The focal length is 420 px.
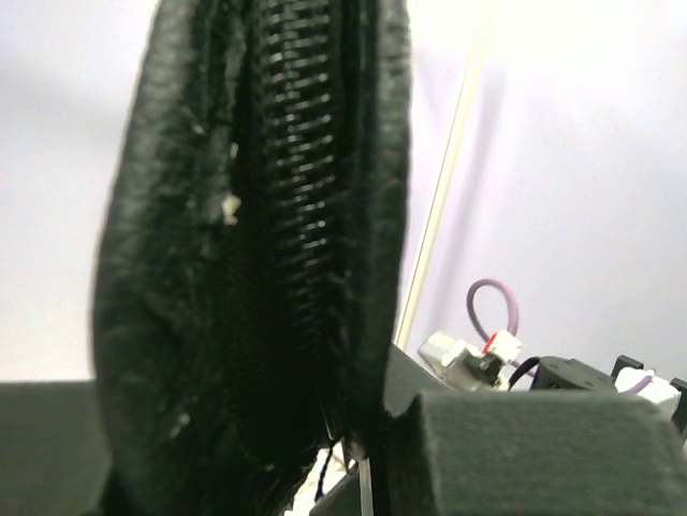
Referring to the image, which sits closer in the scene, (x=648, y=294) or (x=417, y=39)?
(x=648, y=294)

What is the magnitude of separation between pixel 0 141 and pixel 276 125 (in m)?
0.681

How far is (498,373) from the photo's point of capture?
30.7cm

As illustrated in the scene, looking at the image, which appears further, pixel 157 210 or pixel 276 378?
pixel 276 378

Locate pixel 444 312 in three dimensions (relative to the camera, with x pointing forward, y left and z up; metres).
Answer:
(0.851, -0.199, -0.099)

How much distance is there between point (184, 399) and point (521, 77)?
0.820 meters

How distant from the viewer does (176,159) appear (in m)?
0.053

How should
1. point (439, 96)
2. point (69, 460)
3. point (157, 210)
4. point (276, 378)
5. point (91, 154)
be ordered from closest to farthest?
point (69, 460) → point (157, 210) → point (276, 378) → point (91, 154) → point (439, 96)

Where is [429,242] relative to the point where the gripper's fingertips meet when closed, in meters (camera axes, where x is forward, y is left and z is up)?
(0.546, -0.144, 0.053)

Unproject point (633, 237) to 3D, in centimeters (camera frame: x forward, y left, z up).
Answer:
(68.4, -47.3, 4.3)

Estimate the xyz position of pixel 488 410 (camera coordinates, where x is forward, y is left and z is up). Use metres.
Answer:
(0.033, -0.011, -0.012)

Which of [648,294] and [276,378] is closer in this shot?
[276,378]

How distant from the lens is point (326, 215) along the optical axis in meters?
0.067

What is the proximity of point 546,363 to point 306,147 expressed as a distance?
33.4 cm

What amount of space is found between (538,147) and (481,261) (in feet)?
0.736

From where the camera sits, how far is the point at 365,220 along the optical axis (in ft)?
0.206

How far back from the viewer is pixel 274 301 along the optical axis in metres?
0.071

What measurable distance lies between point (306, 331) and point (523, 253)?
76.7cm

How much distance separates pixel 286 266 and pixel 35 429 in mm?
42

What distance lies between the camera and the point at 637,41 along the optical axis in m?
0.635

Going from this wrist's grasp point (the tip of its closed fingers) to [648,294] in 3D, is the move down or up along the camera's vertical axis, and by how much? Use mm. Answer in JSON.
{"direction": "down", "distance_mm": 32}

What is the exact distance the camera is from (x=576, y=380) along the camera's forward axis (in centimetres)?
32.8

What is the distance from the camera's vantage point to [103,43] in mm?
626

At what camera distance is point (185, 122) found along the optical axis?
0.053 meters

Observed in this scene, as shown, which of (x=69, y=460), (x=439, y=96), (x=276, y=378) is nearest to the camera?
(x=69, y=460)

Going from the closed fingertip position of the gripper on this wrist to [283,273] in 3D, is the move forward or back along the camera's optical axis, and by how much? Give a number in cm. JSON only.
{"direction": "back", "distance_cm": 7.9}

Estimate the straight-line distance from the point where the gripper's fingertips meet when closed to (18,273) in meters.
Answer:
0.674
